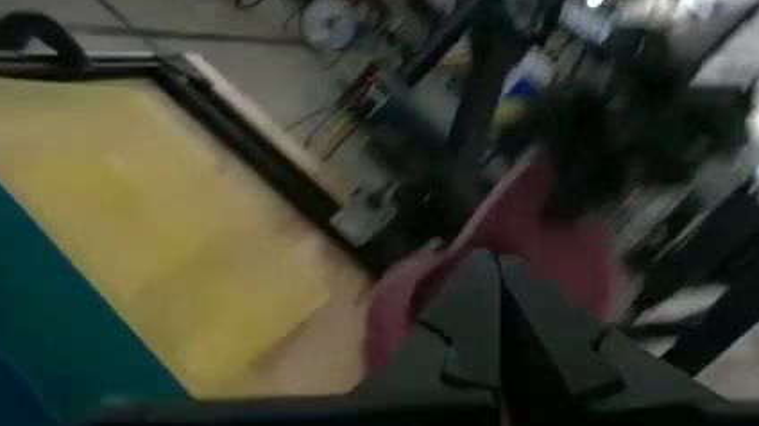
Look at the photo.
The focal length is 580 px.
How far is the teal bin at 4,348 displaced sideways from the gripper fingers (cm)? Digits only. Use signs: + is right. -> -26.1
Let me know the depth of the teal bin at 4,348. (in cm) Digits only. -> 32.2
